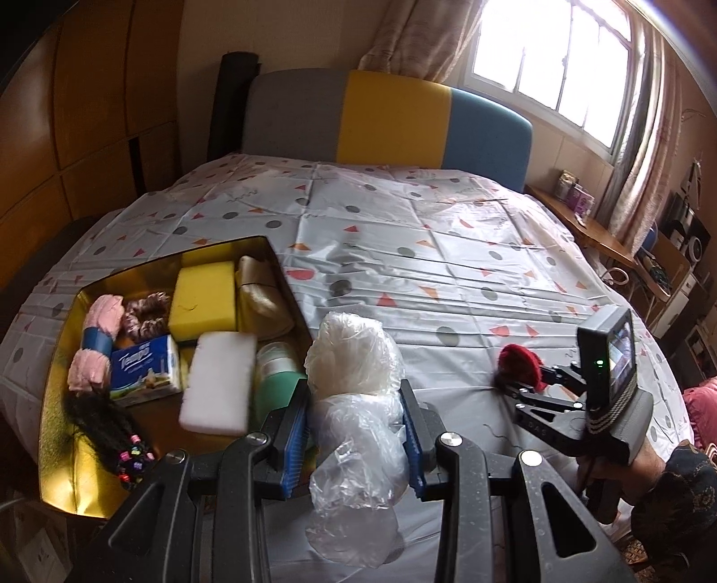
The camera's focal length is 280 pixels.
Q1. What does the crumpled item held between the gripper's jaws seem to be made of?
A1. Thin, clear plastic

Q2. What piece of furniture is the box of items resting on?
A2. The box is resting on a bed.

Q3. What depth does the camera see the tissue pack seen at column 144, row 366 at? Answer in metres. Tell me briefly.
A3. Roughly 0.189 metres.

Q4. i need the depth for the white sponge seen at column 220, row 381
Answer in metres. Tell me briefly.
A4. 0.204 metres, roughly.

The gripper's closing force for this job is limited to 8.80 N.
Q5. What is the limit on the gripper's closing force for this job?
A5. The gripper's closing force is limited to 8.80 N.

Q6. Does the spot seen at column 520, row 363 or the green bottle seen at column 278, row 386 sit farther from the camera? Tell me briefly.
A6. the spot seen at column 520, row 363

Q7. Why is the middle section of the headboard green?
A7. The middle section of the headboard is not green; it is yellow.

